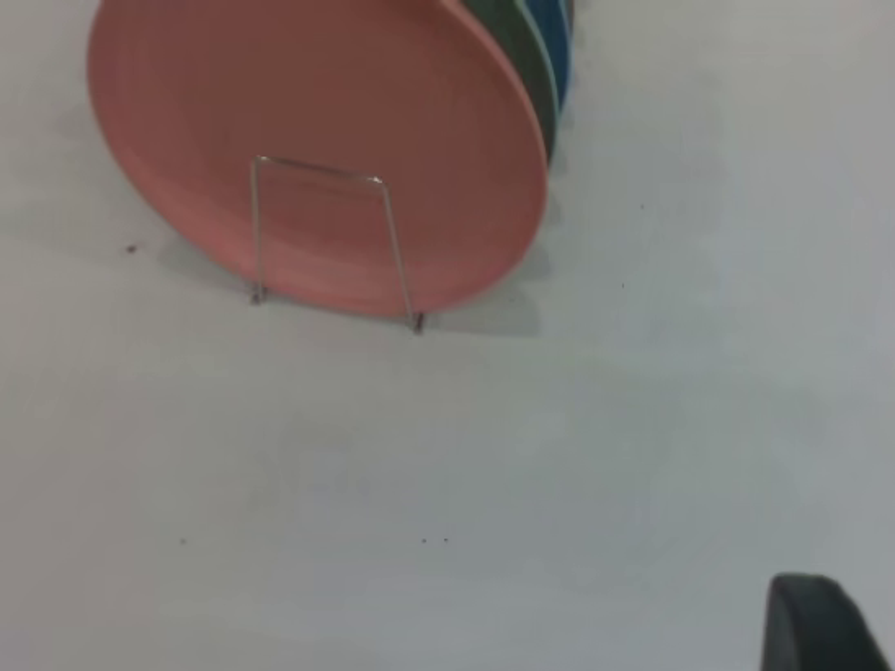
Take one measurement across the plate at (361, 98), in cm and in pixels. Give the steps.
Real size ≈ 19.9 cm
Edges: (120, 165), (547, 165)
Size in the image = 547 - 120 = 427 px
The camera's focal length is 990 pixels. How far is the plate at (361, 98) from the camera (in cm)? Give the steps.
Distance from the camera = focal length · real size / size in the image = 990 · 19.9 / 427 = 46.1 cm
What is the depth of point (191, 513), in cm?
45.0
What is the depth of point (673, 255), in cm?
54.8
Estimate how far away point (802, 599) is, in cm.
11.5
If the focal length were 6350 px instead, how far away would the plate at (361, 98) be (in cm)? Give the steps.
Distance from the camera = focal length · real size / size in the image = 6350 · 19.9 / 427 = 295.9 cm
